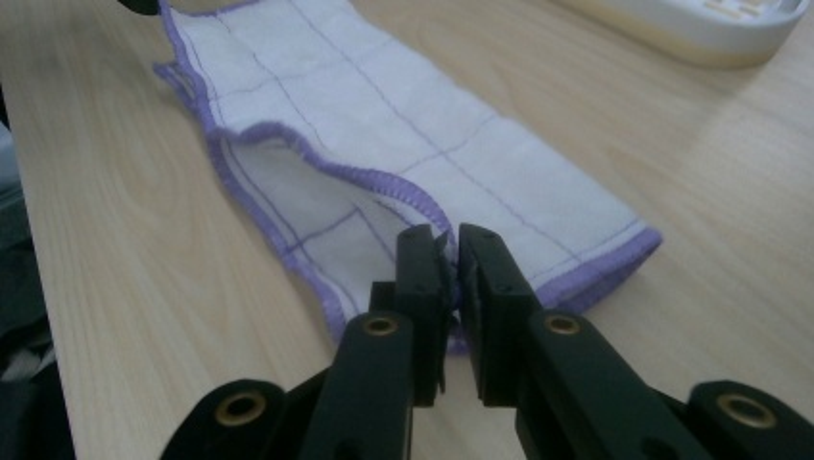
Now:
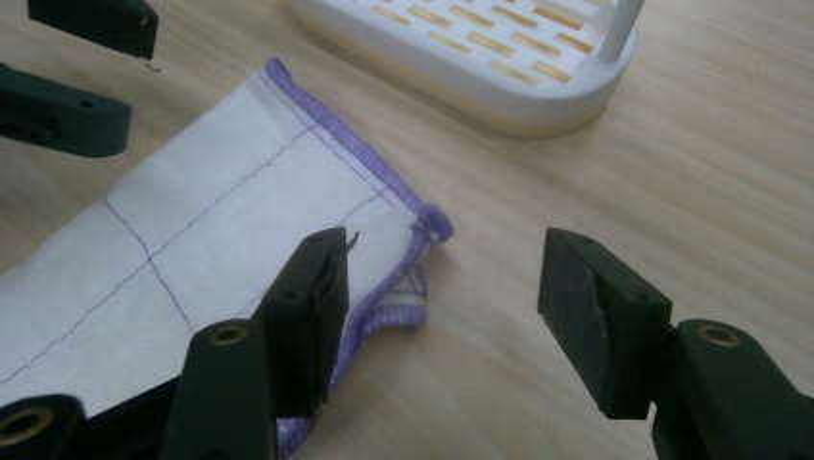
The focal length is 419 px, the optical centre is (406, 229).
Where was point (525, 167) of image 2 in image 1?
[702, 82]
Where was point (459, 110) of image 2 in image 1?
[654, 44]
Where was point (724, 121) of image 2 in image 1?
out of view
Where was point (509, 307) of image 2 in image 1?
[684, 152]
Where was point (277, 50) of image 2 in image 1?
out of view
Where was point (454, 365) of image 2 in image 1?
[637, 175]
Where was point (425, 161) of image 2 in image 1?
[623, 69]
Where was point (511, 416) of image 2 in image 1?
[681, 209]
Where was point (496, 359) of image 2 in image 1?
[671, 177]
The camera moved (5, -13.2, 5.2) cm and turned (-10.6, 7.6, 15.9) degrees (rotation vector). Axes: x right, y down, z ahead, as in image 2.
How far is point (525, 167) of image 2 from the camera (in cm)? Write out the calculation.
Match in image 1: (702, 82)
Lens distortion: small
Corrected for the turn = (702, 82) rotated by (10.6, -7.6, -15.9) degrees = (589, -69)
Shift in y = -69 - 167 = -236 px
Pixels from centre = -69 - 229 = -298 px
Depth = (focal length * move down - pixels from centre * move ahead) / shift = (419 * (-13.2) - (-298) * 5.2) / (-236) = (-5530.8 - (-1549.6)) / (-236) = -3981.2 / (-236) = 16.9 cm
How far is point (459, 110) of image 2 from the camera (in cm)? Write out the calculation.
Match in image 1: (654, 44)
Lens distortion: small
Corrected for the turn = (654, 44) rotated by (10.6, -7.6, -15.9) degrees = (536, -102)
Shift in y = -102 - 110 = -212 px
Pixels from centre = -102 - 229 = -331 px
Depth = (focal length * move down - pixels from centre * move ahead) / shift = (419 * (-13.2) - (-331) * 5.2) / (-212) = (-5530.8 - (-1721.2)) / (-212) = -3809.6 / (-212) = 18.0 cm
